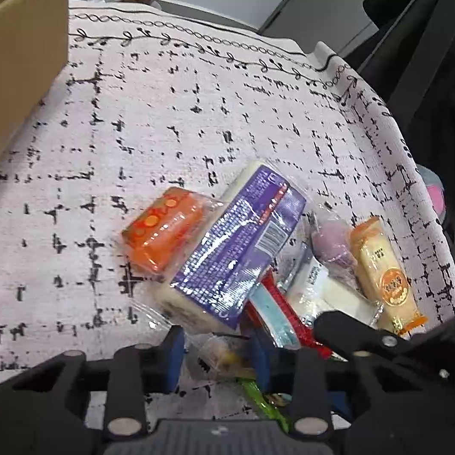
How wide does the orange-red snack packet at (160,231) measure?
A. 2.8 centimetres B. 4.3 centimetres
A
what is distance of the orange-labelled packet at (382,275) to the camera
A. 22.9 centimetres B. 42.8 centimetres C. 79.8 centimetres D. 148.7 centimetres
A
